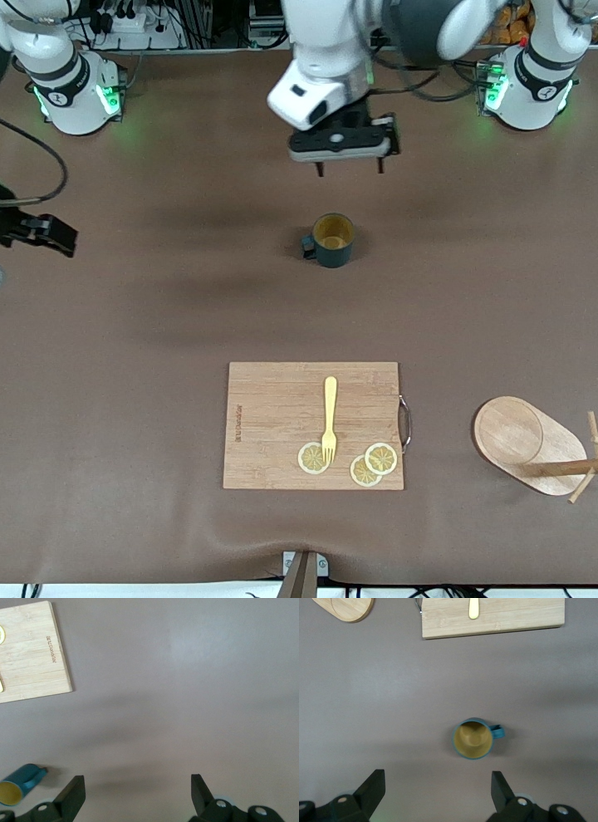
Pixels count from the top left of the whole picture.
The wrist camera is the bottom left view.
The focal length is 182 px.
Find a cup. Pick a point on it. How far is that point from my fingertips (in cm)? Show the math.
Where the fingertips would meet: at (138, 776), depth ≈ 16.4 cm
Cup: at (18, 785), depth ≈ 48.7 cm
Ahead = object depth - fingertip depth = 48.7 - 16.4 = 32.3 cm
Right of the fingertips ≈ -34.7 cm
Down from the fingertips ≈ 14.4 cm
Total distance = sqrt(ahead^2 + right^2 + down^2) = sqrt(32.3^2 + (-34.7)^2 + 14.4^2) = 49.5 cm
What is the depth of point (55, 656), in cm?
48.8
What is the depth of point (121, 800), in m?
0.599
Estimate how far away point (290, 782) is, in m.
0.558
